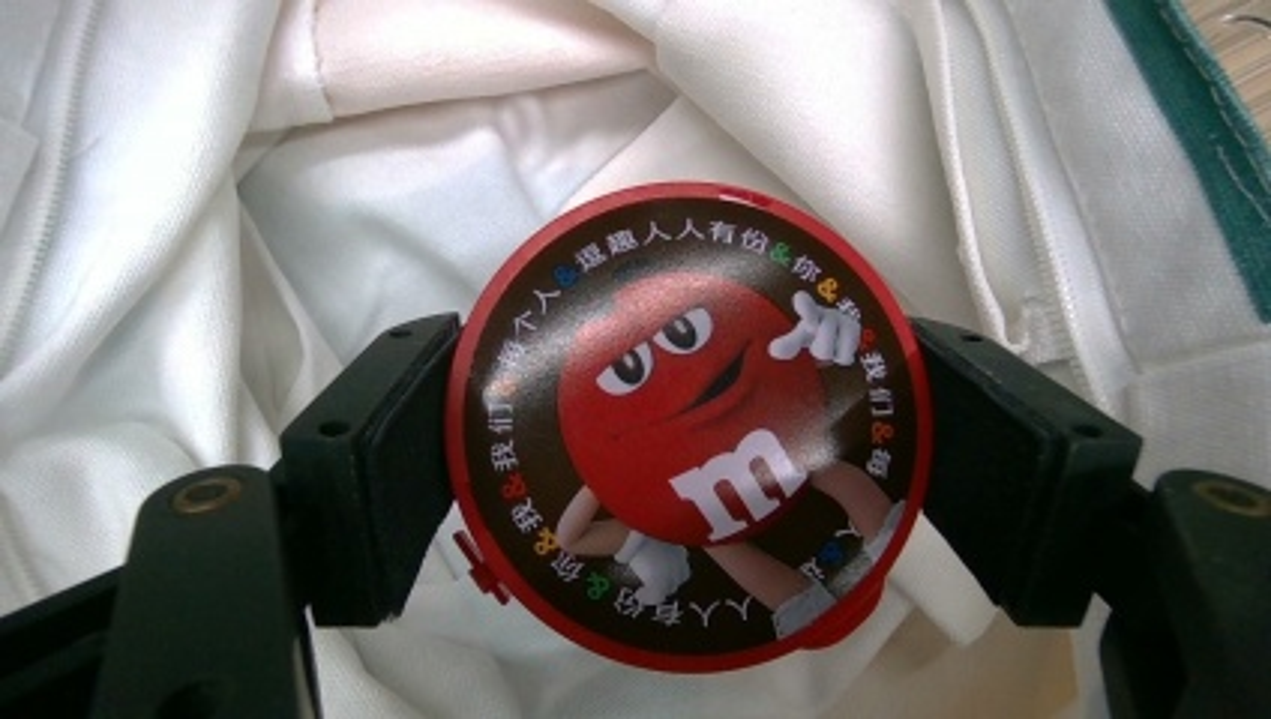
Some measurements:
Question: teleop here, will the round red-rimmed tin @ (x=690, y=456) fit between the pads at 11 cm open? Return a boolean.
Answer: true

Question: Give me the range from the camera to the round red-rimmed tin @ (x=690, y=456). Answer in cm.
Answer: about 8.0 cm

